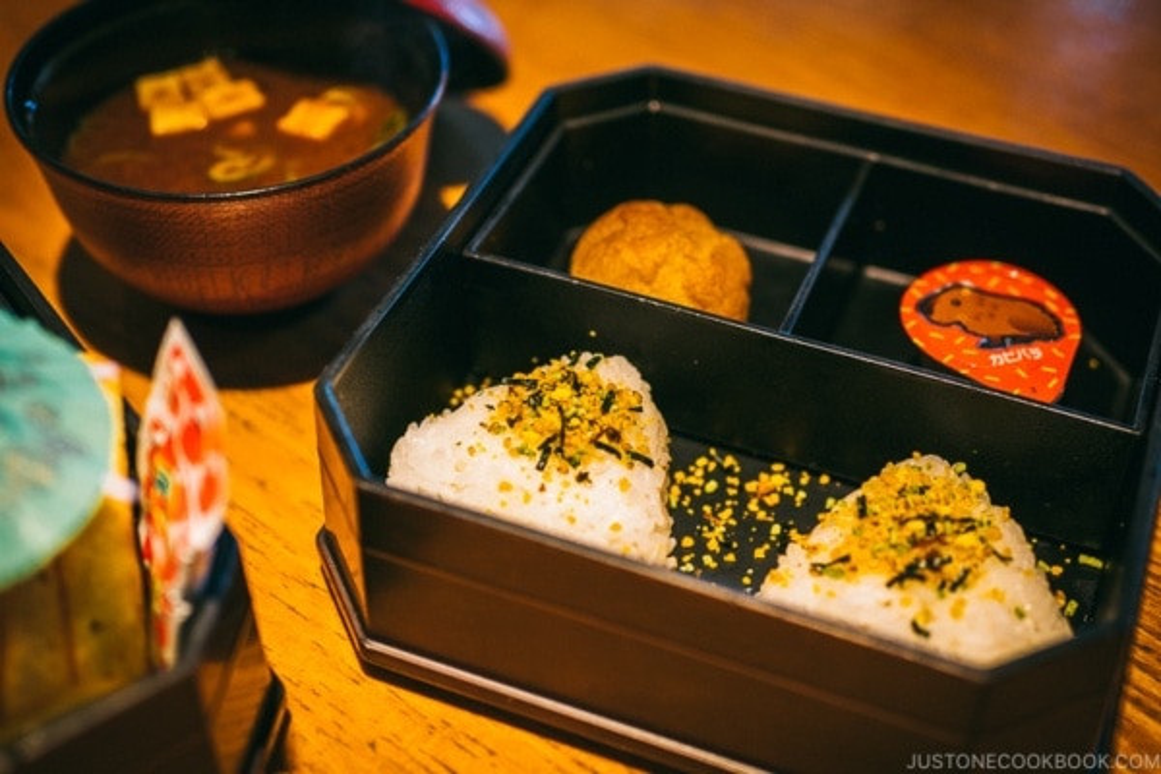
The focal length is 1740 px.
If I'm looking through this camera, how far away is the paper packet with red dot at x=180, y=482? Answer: I'd estimate 41.4 cm.
